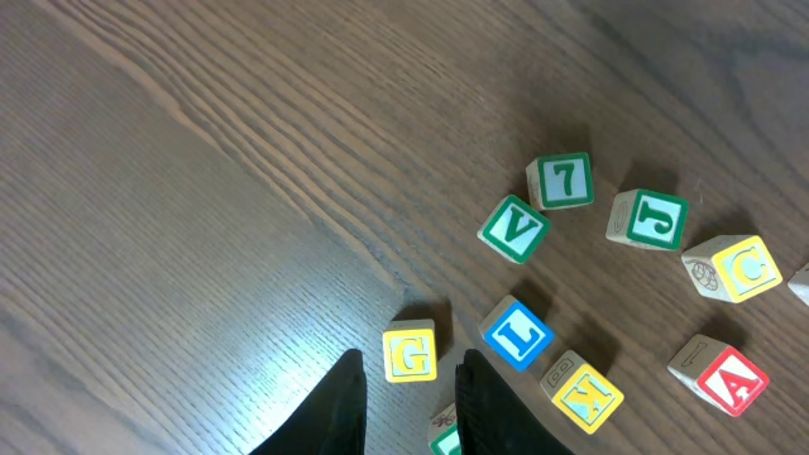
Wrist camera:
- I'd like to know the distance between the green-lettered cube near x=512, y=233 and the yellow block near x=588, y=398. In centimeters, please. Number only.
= 10.3
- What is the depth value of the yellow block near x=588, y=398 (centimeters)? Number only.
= 23.2
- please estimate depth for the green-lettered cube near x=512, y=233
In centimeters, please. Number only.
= 23.8
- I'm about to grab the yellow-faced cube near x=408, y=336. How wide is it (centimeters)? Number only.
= 3.0
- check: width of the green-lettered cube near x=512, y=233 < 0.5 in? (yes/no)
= No
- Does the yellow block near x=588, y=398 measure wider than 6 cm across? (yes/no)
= No
